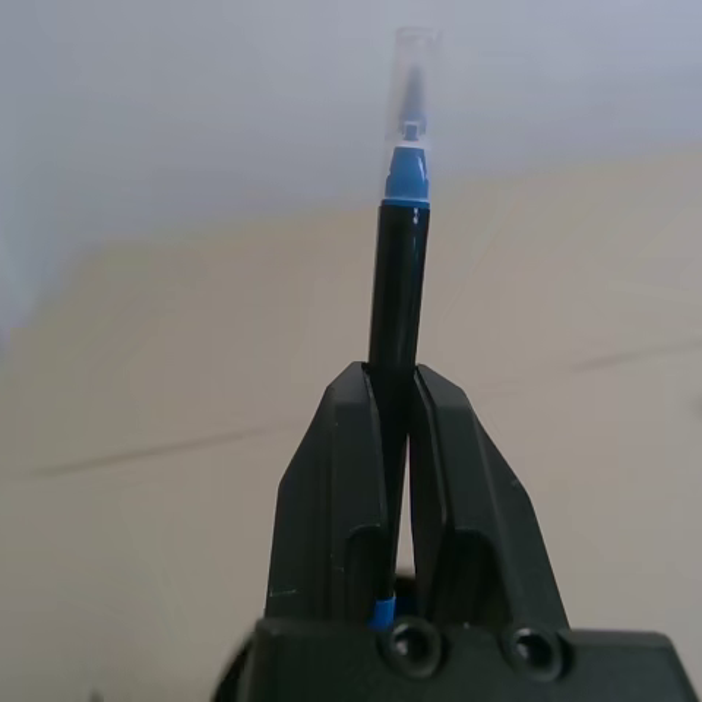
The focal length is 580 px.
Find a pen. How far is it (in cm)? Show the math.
Position in the image: (399, 263)
Opposite edges: (375, 274), (422, 278)
Apparent span = √((422 - 375)² + (278 - 274)²) = 47 px
Actual span ≈ 1.0 cm
Distance from the camera = focal length × actual span / apparent span = 580 × 1.0 / 47 = 12.3 cm
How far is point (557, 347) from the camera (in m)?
0.469
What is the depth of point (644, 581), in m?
0.277
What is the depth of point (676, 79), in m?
0.888
